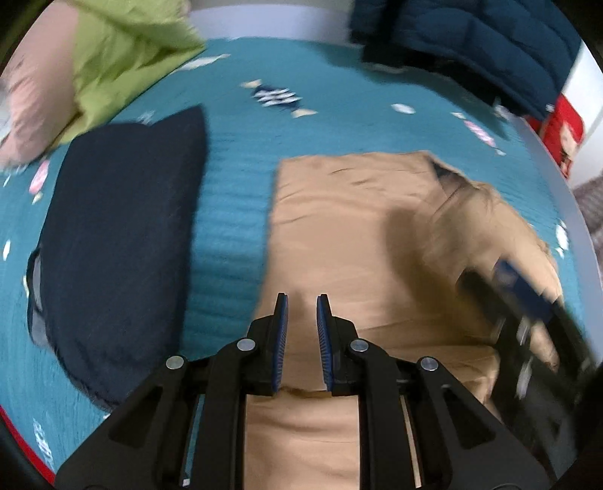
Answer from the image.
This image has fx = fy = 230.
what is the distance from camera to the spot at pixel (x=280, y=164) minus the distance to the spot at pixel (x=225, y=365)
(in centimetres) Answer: ~17 cm
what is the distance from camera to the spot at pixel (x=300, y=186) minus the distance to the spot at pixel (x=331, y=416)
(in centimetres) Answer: ~9 cm
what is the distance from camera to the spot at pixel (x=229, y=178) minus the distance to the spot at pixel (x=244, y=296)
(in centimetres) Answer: ~6 cm
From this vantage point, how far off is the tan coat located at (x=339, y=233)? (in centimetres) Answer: ~20 cm
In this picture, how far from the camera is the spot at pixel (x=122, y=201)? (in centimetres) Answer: ~17 cm
